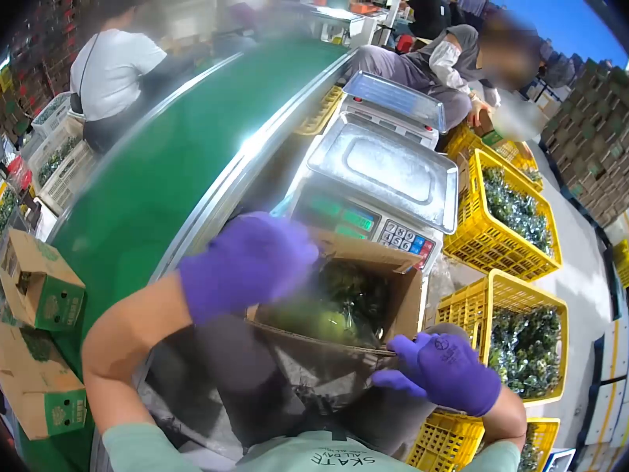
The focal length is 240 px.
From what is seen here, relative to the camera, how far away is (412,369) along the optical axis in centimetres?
21.0

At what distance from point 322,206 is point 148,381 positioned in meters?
0.78

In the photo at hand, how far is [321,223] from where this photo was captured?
48.3 centimetres

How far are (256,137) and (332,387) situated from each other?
2.517ft

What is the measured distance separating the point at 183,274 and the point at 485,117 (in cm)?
132.6

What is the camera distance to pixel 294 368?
2.228 feet

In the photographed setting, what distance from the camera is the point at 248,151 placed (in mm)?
536

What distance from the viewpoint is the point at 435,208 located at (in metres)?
0.46

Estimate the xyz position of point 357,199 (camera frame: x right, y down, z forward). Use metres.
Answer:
(0.083, -0.070, 0.455)

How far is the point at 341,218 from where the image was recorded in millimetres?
471

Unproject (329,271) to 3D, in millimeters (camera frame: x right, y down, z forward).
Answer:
(23, 53, 359)

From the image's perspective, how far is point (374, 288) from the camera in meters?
0.37

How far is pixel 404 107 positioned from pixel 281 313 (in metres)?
0.70

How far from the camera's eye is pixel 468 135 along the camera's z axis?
915mm

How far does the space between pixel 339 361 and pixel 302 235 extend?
1.983 ft

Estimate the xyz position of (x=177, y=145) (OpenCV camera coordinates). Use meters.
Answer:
(-0.485, -0.319, 0.711)

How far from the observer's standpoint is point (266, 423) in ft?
1.08

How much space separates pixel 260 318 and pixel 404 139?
52.0cm
